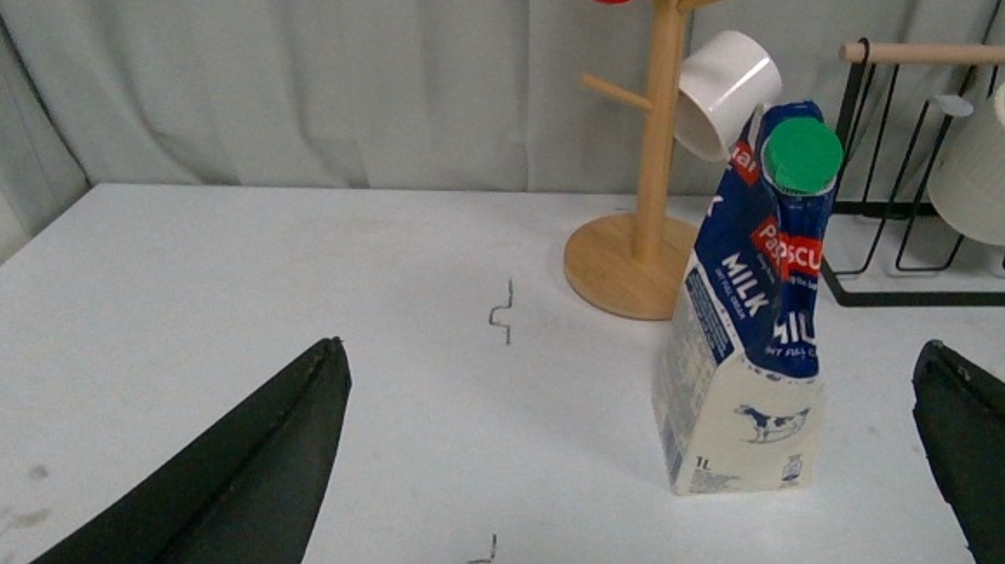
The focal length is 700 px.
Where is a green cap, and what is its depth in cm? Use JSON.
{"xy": [804, 153], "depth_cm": 28.1}
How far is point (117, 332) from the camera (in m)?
0.482
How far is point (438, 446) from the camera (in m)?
0.401
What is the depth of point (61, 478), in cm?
37.9
